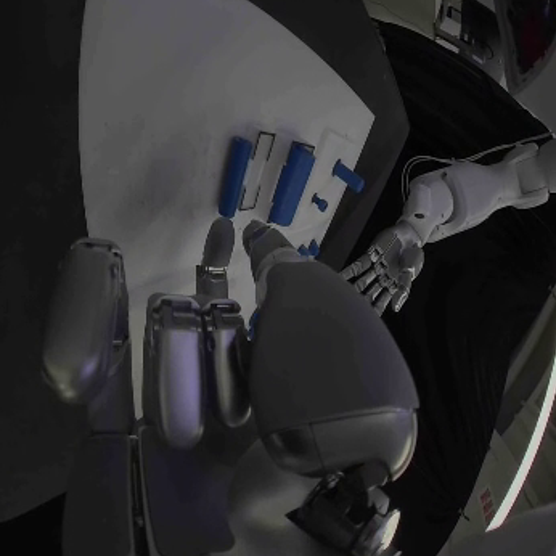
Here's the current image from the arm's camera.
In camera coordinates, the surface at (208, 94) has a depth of 11 centimeters.
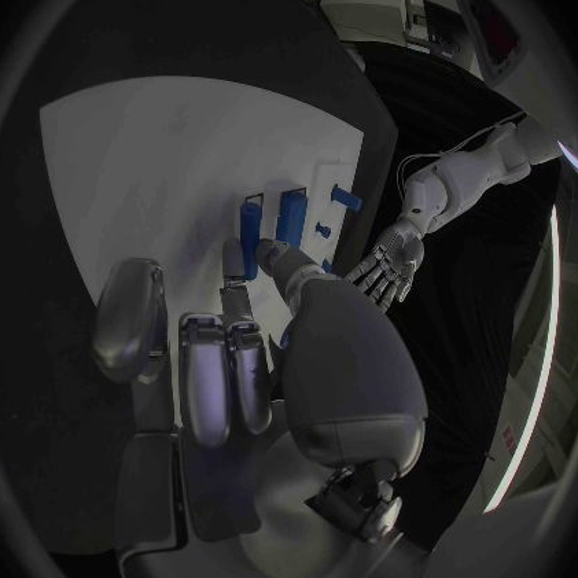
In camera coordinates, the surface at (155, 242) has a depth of 10 centimeters.
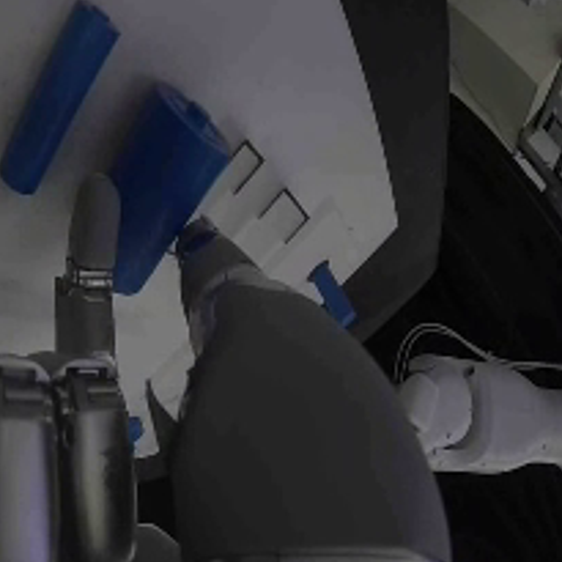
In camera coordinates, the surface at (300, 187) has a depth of 23 centimeters.
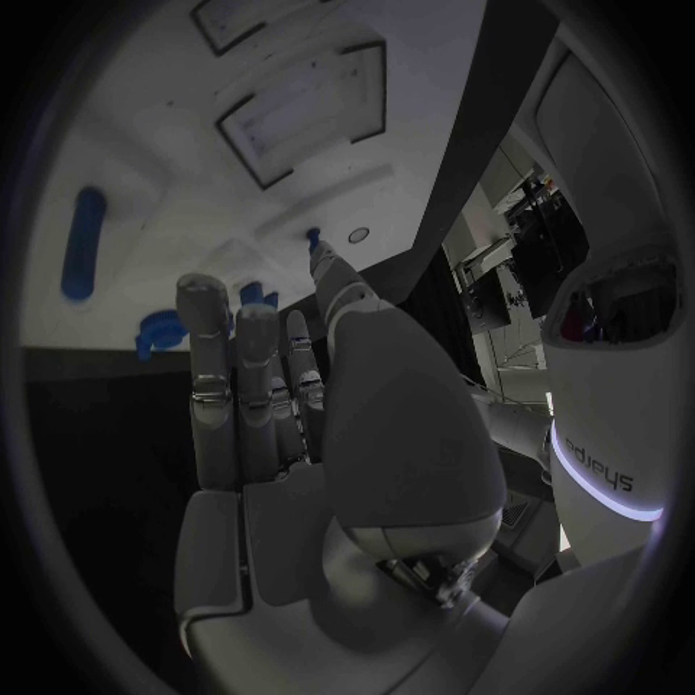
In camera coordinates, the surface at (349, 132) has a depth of 7 centimeters.
